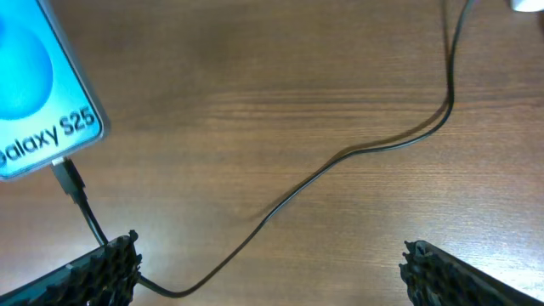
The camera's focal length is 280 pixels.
lateral and vertical end effector move to the phone seen at <53, 119> (centimetres; positive means left and down) = (11.2, -2.8)
